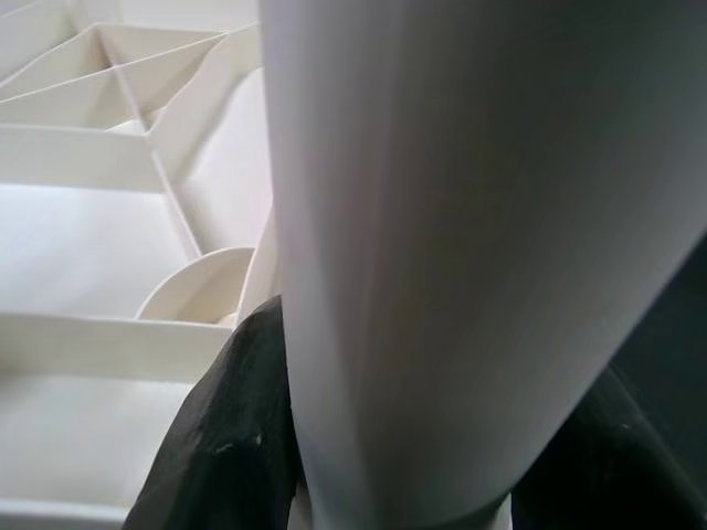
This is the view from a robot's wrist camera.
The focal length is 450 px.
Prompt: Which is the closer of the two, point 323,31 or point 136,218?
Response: point 323,31

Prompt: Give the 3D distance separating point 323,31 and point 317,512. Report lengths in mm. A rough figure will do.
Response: 64

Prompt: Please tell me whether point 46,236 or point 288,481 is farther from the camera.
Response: point 46,236

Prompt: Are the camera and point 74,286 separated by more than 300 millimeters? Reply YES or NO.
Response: NO

